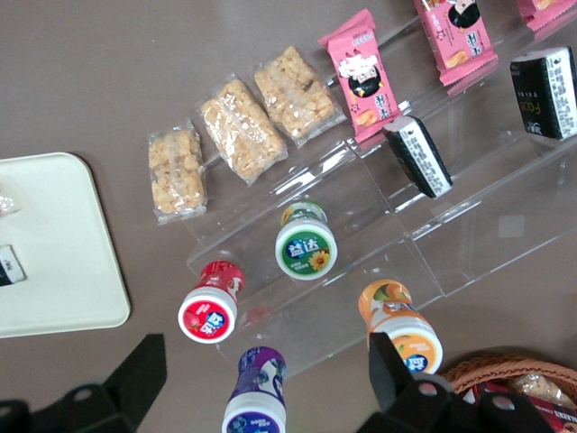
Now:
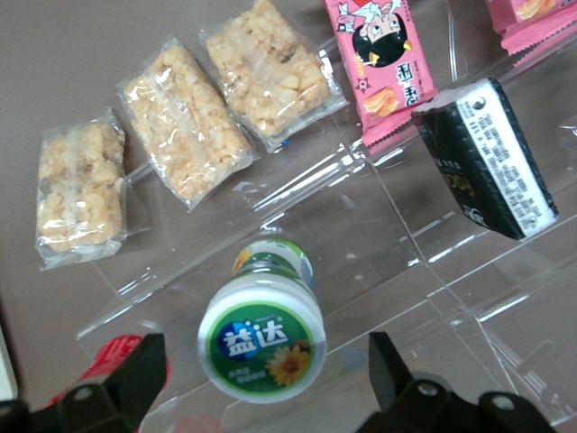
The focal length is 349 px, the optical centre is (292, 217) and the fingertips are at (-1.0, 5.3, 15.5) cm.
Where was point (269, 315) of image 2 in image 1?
[310, 236]
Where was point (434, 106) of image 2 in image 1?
[391, 129]
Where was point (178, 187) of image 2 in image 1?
[241, 171]
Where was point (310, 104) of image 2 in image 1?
[323, 118]
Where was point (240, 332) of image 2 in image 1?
[296, 245]
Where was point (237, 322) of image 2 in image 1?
[295, 240]
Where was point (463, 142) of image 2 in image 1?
[404, 150]
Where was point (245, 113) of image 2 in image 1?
[282, 123]
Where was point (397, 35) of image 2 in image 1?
[374, 79]
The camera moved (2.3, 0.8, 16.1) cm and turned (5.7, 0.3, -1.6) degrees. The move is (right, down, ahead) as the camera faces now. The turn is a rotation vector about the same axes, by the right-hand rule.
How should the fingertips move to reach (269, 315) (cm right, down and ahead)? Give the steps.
In image 1: (310, 236)
Lens distortion: small
With the camera's turn undone = (310, 236) rotated by (-5.7, -0.3, 1.6) degrees = (307, 272)
Shift in y = 272 − 315 = -43 px
Pixels from centre = 272 − 217 = 55 px
Depth = (focal length × move down − pixels from centre × move ahead) ÷ shift = (349 × 0.8 − 55 × 16.1) ÷ (-43) = (279.2 − 885.5) ÷ (-43) = -606.3 ÷ (-43) = 14.1 cm
Right of the camera = (x − centre x) × depth ÷ focal length = (269 − 292) × 14.1 ÷ 349 = -0.9 cm
Down from the camera = (y − centre y) × depth ÷ focal length = (315 − 217) × 14.1 ÷ 349 = 4.0 cm
Offset = (right, down, depth) − fingertips = (-0.9, 4.0, 14.1) − (-1.0, 5.3, 15.5) = (0.1, -1.3, -1.4) cm
Would closing now pinch that exact spot? maybe
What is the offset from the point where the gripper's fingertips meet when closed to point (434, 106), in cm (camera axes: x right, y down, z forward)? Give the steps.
In image 1: (391, 129)
Lens distortion: small
With the camera's turn undone = (391, 129) rotated by (-5.7, -0.3, 1.6) degrees = (389, 168)
Shift in y = 168 − 106 = 62 px
Pixels from centre = 168 − 217 = -49 px
Depth = (focal length × move down − pixels from centre × move ahead) ÷ shift = (349 × 0.8 − (-49) × 16.1) ÷ 62 = (279.2 − (-788.9)) ÷ 62 = 1068.1 ÷ 62 = 17.2 cm
Right of the camera = (x − centre x) × depth ÷ focal length = (434 − 292) × 17.2 ÷ 349 = 7.0 cm
Down from the camera = (y − centre y) × depth ÷ focal length = (106 − 217) × 17.2 ÷ 349 = -5.5 cm
Offset = (right, down, depth) − fingertips = (7.0, -5.5, 17.2) − (-1.0, 5.3, 15.5) = (8.0, -10.8, 1.7) cm
Would closing now pinch that exact spot? no
